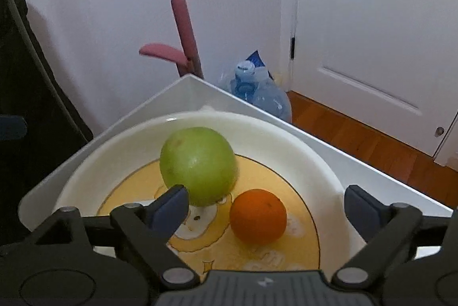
Toward the small orange @ (256, 215), the bowl @ (254, 139) must move in the image in this vertical direction: down.
The vertical direction in the picture that takes the small orange @ (256, 215) to the green apple @ (197, 157) is up.
